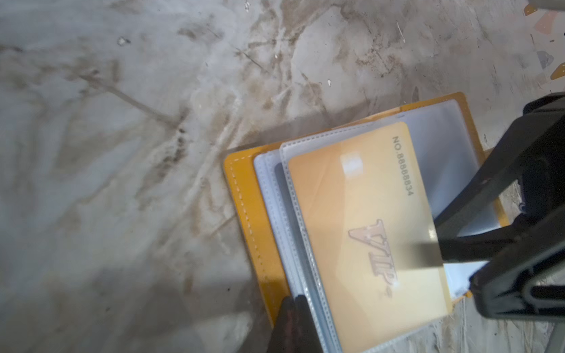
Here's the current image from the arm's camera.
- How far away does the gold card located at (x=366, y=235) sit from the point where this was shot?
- About 9.4 cm
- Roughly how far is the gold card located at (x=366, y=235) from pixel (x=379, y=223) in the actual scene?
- About 0.8 cm
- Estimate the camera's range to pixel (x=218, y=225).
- About 9.3 cm
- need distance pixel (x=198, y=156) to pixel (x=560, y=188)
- About 16.0 cm
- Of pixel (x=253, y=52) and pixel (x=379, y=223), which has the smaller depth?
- Pixel (x=379, y=223)
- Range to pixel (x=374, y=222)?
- About 9.4 cm
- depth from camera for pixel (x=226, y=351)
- About 8.5 cm
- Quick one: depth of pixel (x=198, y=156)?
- About 9.6 cm
